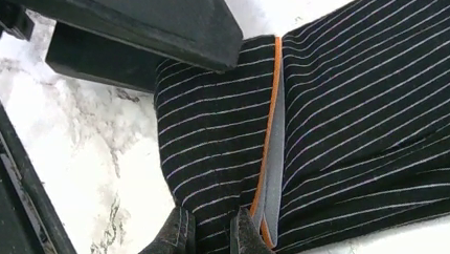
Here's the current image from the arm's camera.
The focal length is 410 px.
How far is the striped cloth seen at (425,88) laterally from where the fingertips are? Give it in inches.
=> Close to 2.9 in to the right.
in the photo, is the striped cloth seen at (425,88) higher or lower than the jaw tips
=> The striped cloth seen at (425,88) is higher in the photo.
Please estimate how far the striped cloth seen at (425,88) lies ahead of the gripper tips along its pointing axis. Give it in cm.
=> 3.0 cm ahead.
